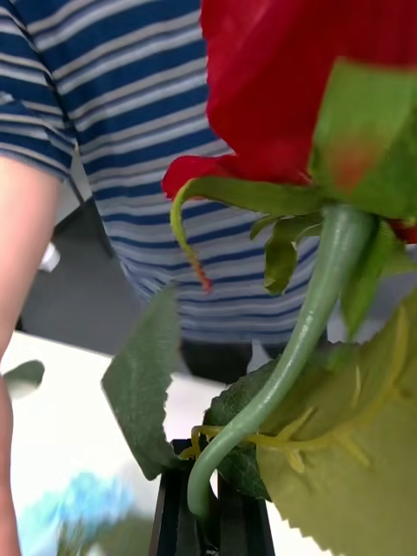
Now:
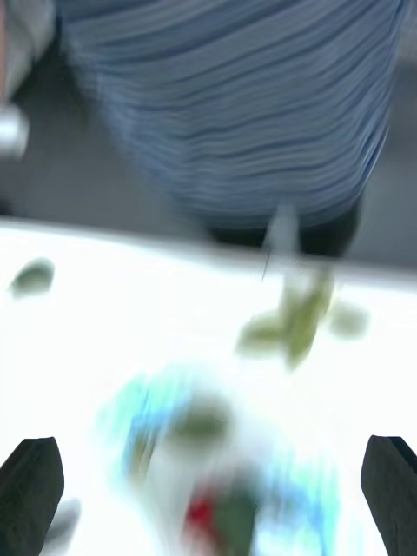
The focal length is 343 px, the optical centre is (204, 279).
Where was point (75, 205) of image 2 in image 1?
[82, 324]
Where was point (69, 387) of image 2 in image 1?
[22, 488]
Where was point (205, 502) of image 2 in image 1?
out of view
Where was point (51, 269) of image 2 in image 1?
[41, 371]
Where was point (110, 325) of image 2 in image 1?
[78, 429]
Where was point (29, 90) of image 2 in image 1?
[70, 226]
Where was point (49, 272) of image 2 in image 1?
[39, 373]
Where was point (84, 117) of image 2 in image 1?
[110, 252]
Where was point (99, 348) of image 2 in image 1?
[62, 451]
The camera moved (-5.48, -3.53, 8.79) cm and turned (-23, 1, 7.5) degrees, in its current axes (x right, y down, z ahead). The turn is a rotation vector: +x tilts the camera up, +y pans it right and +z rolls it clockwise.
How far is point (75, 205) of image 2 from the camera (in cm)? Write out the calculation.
Match in image 1: (82, 324)
Lens distortion: small
Without the rotation = (82, 324) rotated by (23, -1, -7.5) degrees = (71, 201)
Parallax in x = 71 − 75 = -4 px, too small to triangulate
Estimated depth ≈ 173.7 cm
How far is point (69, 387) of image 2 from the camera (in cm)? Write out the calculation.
Match in image 1: (22, 488)
Lens distortion: too large to triangulate
Estimated depth ≈ 50.9 cm
